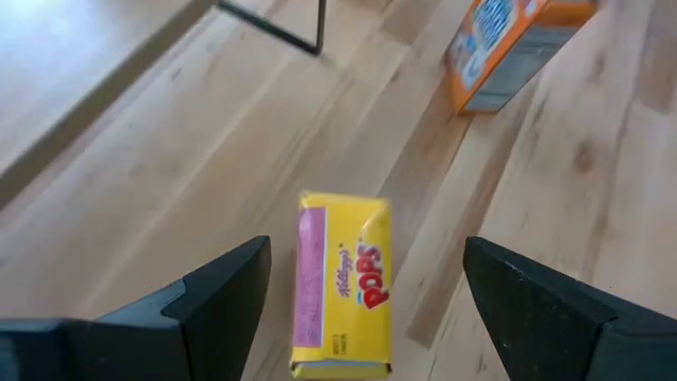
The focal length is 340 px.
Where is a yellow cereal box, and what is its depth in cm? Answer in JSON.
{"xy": [342, 308], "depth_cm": 13.0}
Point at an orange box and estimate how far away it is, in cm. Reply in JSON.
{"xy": [513, 33], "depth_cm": 24.0}
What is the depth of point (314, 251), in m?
0.14
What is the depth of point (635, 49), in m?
0.38
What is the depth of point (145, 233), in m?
0.26
